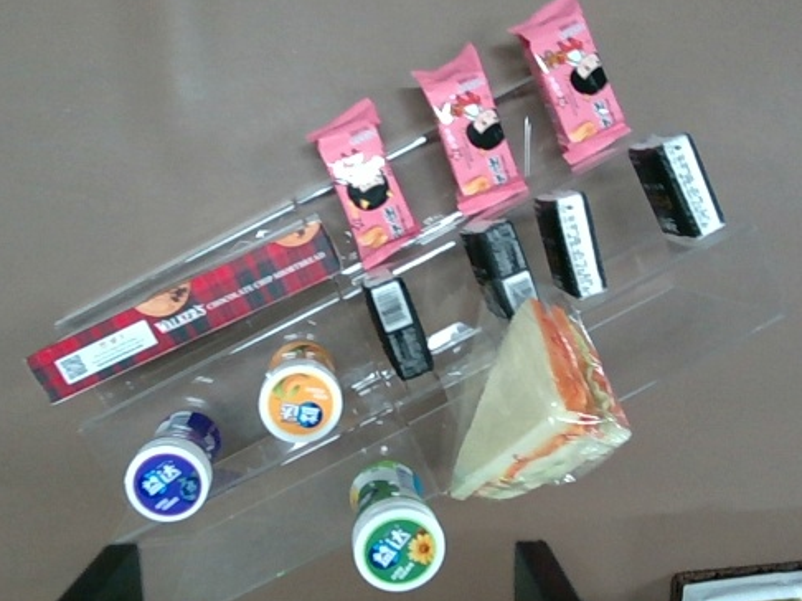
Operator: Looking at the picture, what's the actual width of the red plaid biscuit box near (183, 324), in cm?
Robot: Best guess: 4.1 cm.
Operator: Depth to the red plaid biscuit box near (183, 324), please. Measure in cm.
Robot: 46.5 cm.
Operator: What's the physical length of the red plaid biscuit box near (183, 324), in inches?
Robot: About 9.3 in.
